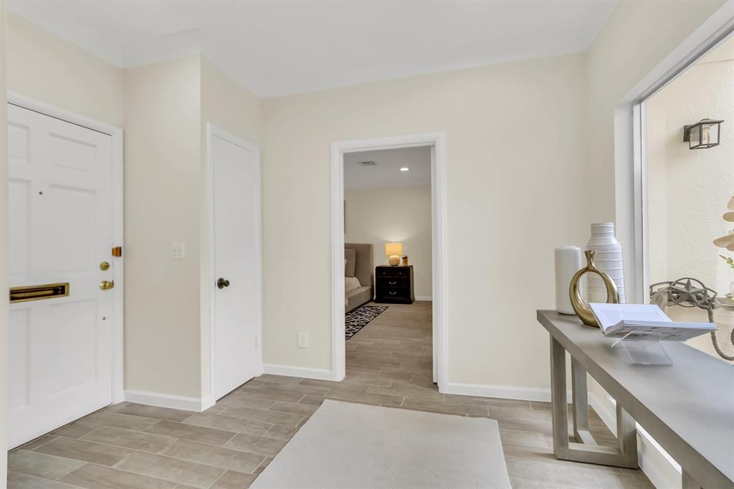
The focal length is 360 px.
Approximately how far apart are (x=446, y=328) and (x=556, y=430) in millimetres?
1005

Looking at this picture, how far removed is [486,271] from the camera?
268cm

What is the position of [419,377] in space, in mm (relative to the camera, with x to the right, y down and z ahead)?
(451, 1138, 3039)

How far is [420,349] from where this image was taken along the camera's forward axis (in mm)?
3867

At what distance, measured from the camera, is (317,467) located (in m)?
1.83

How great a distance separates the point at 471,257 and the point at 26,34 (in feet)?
10.3

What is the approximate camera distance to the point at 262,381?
3.01m

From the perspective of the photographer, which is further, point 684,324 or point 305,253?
point 305,253

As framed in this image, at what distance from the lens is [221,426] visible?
225 cm

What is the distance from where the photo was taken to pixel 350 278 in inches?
271

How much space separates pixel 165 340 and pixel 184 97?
1741 millimetres

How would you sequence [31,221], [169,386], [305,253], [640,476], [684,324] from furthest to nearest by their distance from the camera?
[305,253], [169,386], [31,221], [640,476], [684,324]

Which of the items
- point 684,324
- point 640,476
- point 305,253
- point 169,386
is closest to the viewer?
point 684,324

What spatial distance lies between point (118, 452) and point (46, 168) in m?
1.74

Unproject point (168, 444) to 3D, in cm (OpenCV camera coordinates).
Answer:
(-116, 116, 206)

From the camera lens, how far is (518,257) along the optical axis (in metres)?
2.62

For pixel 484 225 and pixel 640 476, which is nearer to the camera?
pixel 640 476

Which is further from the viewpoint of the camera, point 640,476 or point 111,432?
point 111,432

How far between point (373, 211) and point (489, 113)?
16.6 ft

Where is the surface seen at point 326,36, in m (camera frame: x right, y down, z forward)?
(-0.28, -1.43, 2.44)

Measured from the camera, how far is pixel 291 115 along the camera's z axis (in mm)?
3152

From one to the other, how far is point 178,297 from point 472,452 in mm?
2147

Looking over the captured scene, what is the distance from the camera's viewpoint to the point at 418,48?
2561 mm
